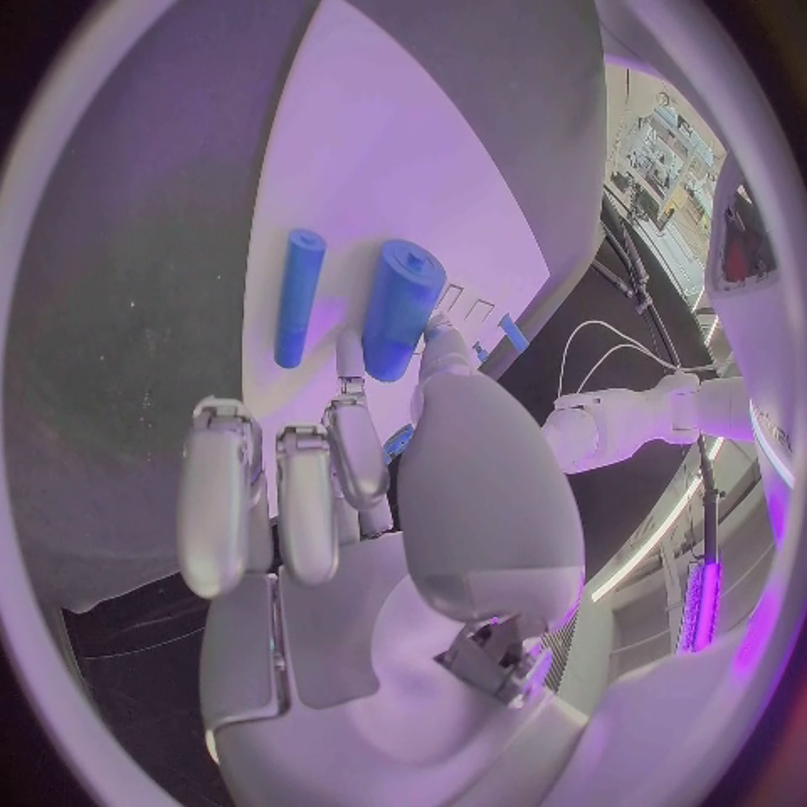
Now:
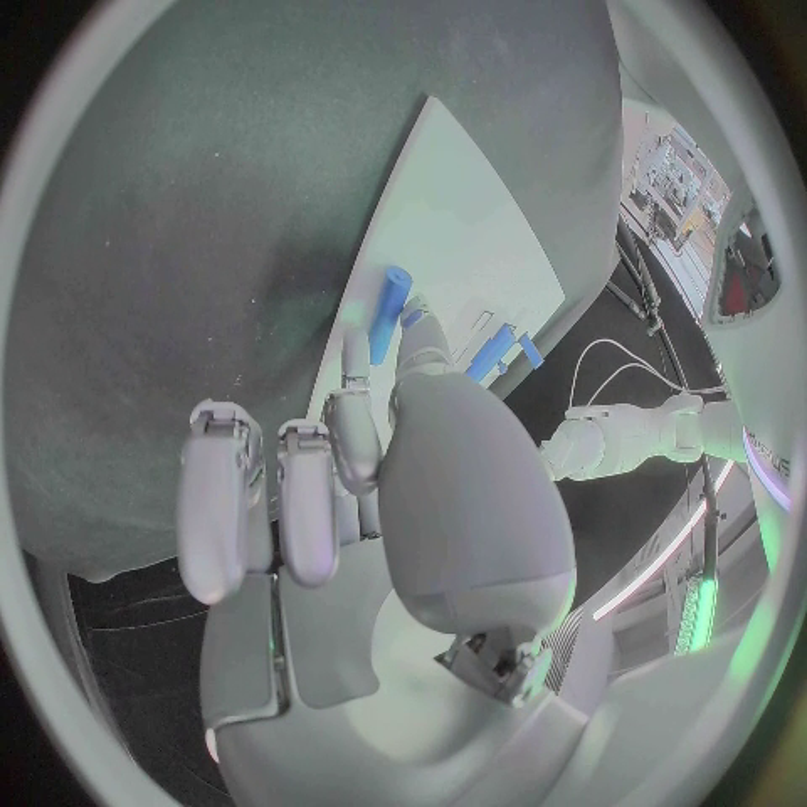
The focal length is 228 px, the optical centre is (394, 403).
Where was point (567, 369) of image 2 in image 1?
[554, 354]
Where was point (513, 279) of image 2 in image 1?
[487, 248]
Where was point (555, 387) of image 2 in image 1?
[542, 374]
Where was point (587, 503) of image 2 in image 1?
[580, 490]
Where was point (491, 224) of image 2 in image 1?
[447, 168]
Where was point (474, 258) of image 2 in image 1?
[429, 215]
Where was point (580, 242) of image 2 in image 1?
[565, 210]
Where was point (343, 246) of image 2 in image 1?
[230, 213]
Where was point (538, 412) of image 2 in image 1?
[526, 400]
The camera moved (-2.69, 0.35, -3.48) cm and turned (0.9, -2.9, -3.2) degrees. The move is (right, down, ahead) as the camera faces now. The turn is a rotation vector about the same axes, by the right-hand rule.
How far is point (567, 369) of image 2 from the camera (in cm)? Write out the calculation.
Match in image 1: (554, 354)
Lens distortion: too large to triangulate
Estimated depth ≈ 63.3 cm
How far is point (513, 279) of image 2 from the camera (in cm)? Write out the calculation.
Match in image 1: (487, 248)
Lens distortion: too large to triangulate
Estimated depth ≈ 18.4 cm
